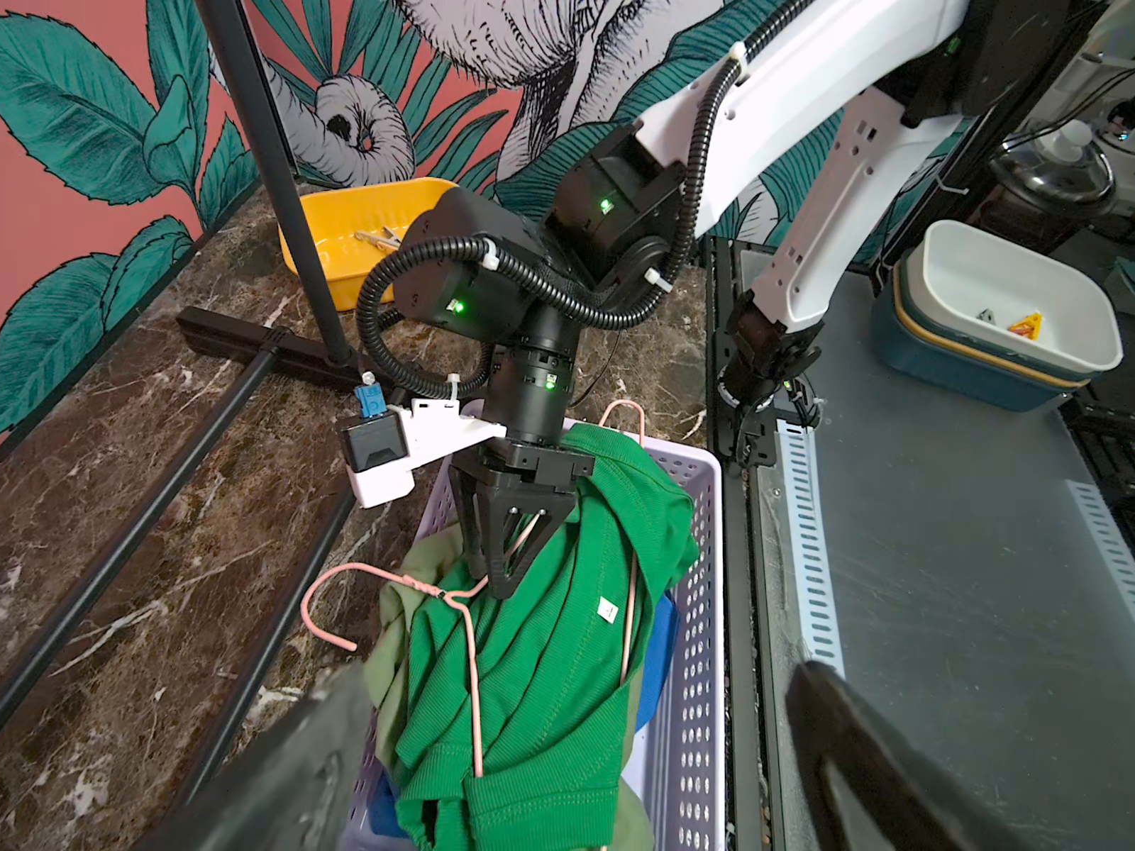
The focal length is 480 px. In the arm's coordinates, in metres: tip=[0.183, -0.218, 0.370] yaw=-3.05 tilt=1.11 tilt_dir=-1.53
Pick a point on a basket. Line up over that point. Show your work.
Basket: pixel (677, 766)
Where the gripper would land: (540, 756)
Offset right in the image: about 0.112 m
Offset up in the image: about -0.002 m
Image right, in the arm's axes = (cos(yaw), sin(yaw)) = (cos(-3.05), sin(-3.05)) = (-0.996, -0.091)
Image up, in the arm's axes = (-sin(yaw), cos(yaw)) = (0.091, -0.996)
Move = offset right * image right + offset up * image up = 0.112 * (-0.996, -0.091) + (-0.002) * (0.091, -0.996) = (-0.112, -0.008) m
Goal = tip + move = (0.183, -0.218) + (-0.112, -0.008) = (0.071, -0.226) m
Distance to move = sqrt((-0.112)^2 + (-0.008)^2) = 0.112 m
Already lined up (within 0.02 m)? 0.112 >= 0.02, so no
